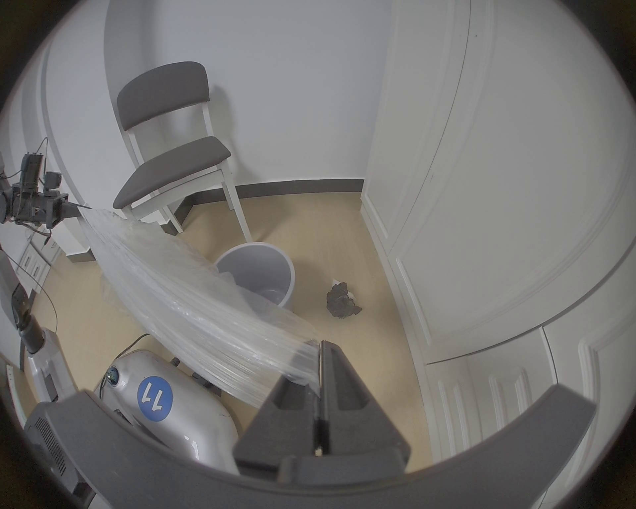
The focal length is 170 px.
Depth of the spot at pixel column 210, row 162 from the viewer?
Approx. 398 mm.
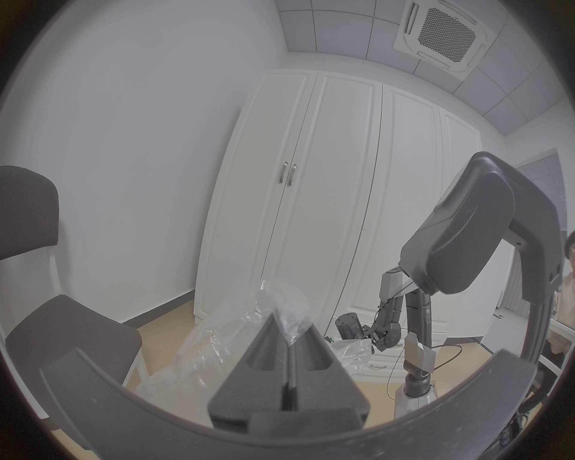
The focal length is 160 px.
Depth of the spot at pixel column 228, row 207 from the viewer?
Approx. 779 mm.
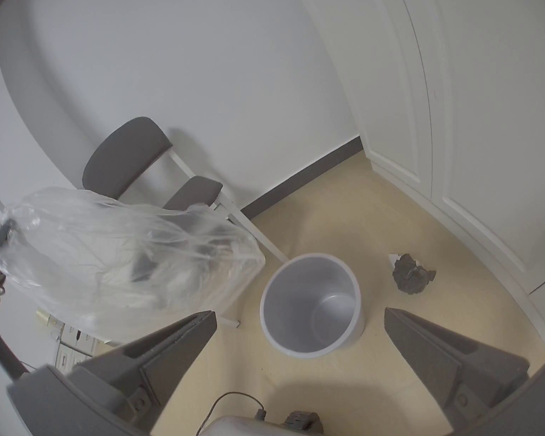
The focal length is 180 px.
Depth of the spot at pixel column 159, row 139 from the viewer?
Approx. 656 mm.
